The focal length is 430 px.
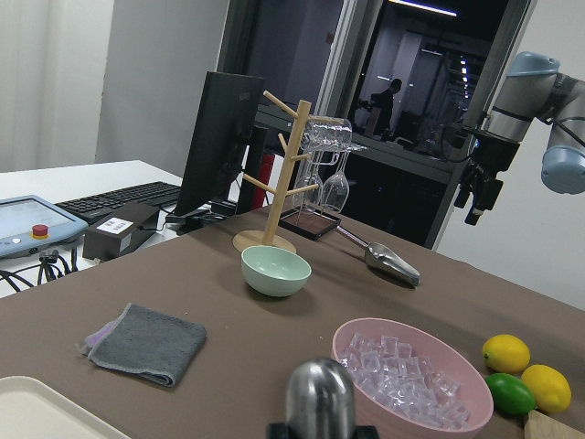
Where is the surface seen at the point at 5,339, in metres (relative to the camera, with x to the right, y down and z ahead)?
(-0.350, 0.143, 0.515)

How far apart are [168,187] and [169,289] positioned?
2.641ft

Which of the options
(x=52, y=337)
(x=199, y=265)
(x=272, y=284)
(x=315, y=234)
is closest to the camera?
(x=52, y=337)

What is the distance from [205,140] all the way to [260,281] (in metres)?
0.383

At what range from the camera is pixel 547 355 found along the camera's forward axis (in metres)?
0.854

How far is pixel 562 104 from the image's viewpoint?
69.0cm

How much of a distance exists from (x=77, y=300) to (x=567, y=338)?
100.4 cm

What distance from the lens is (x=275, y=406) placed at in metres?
0.532

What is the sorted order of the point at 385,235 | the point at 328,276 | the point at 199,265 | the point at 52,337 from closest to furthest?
the point at 52,337 → the point at 199,265 → the point at 328,276 → the point at 385,235

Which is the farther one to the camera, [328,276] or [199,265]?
[328,276]

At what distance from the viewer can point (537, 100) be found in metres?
0.699

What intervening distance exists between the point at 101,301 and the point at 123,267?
0.112 m

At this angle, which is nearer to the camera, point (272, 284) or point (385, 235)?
point (272, 284)

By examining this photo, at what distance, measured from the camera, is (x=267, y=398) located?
54.1 cm

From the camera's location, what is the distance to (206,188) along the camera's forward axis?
108.4 centimetres

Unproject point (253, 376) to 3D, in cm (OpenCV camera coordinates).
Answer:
(-5.3, 20.7, 57.0)

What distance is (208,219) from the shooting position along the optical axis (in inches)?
47.84

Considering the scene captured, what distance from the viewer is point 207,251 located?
2.900 feet

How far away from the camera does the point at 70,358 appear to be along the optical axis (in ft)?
1.695

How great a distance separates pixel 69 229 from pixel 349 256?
66.6 centimetres

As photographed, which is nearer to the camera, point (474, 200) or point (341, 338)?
point (341, 338)

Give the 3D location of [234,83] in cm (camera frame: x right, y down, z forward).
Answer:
(-14.0, -33.0, 101.5)

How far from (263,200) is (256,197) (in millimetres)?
64
